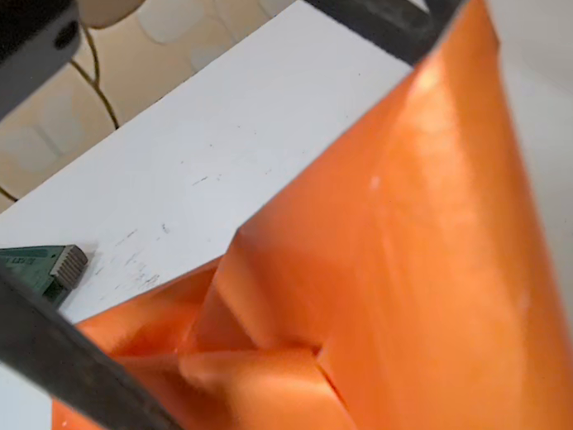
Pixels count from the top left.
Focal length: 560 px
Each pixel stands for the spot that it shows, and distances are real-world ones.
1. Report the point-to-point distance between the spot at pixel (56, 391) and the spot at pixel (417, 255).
Around 5.2 cm.
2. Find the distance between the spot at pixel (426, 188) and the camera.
It's about 6.7 cm away.
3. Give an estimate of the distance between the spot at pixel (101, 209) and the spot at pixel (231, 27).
They're about 26.6 cm apart.
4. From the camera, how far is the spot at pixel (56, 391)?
Depth: 7.5 cm.
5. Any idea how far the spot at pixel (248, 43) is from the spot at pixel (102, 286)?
They're about 26.2 cm apart.
